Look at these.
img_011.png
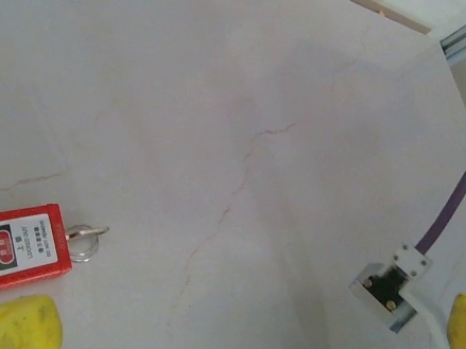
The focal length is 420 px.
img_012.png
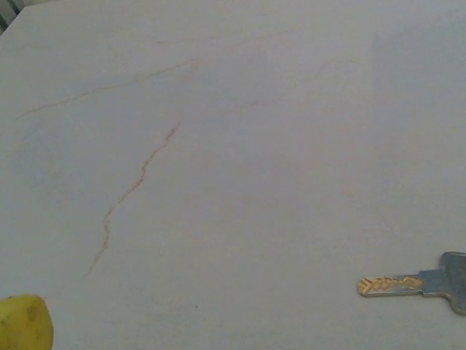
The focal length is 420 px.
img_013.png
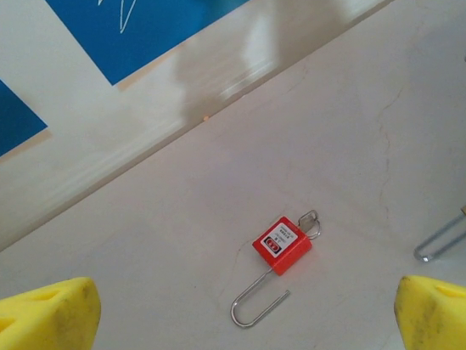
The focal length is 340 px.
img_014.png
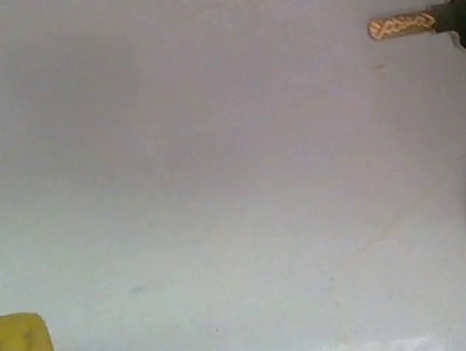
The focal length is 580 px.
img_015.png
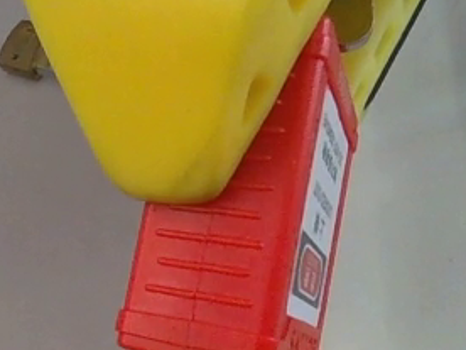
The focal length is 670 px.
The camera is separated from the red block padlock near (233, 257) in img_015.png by 7.9 centimeters.
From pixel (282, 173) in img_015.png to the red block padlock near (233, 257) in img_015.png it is 1.1 centimeters.
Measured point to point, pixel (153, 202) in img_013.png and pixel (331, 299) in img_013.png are 30.2 centimeters apart.
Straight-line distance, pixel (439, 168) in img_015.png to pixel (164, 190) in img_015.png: 20.5 centimeters.
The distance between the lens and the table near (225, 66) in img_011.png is 38.2 centimeters.
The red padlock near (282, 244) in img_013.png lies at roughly 32.2 centimeters from the camera.
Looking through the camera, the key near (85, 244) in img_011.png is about 25.7 centimeters away.
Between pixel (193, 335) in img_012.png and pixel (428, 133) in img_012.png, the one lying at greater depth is pixel (428, 133) in img_012.png.
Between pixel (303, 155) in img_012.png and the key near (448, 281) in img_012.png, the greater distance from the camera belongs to pixel (303, 155) in img_012.png.
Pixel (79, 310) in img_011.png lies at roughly 24.2 centimeters from the camera.
